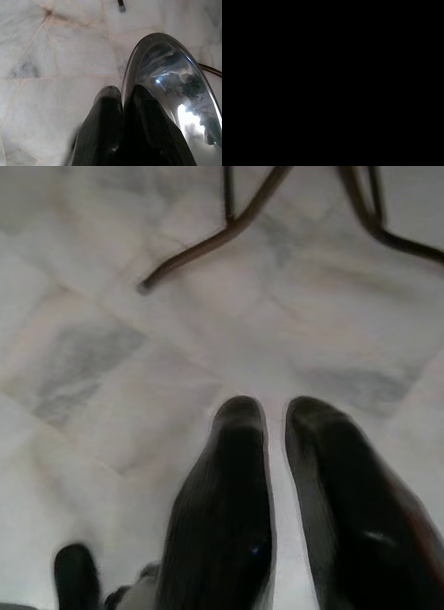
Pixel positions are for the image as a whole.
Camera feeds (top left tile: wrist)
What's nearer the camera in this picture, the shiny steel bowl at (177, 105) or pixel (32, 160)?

It looks like the shiny steel bowl at (177, 105) is nearer.

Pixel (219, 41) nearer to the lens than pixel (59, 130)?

nope

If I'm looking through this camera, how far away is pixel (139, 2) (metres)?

Estimated at 0.800 metres.

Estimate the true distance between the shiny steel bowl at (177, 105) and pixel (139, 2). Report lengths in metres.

It's about 0.727 metres.

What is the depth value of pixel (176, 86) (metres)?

I'd estimate 0.190 metres.

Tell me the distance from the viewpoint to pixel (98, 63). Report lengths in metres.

It's 0.706 metres away.

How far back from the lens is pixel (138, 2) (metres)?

Depth: 0.799 metres.

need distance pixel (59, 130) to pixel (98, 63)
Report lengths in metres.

Best guess: 0.298 metres.

